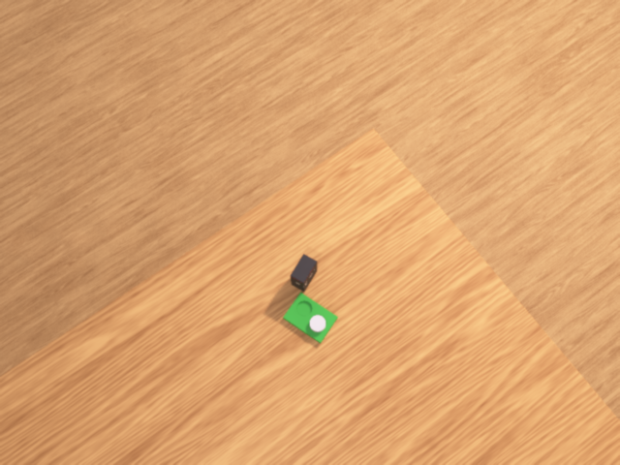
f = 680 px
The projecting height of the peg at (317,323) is 0.9 centimeters.
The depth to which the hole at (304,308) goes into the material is 0.4 centimeters.
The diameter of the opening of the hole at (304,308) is 2.4 centimeters.
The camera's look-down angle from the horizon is 71 deg.
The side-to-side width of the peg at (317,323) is 2.4 centimeters.
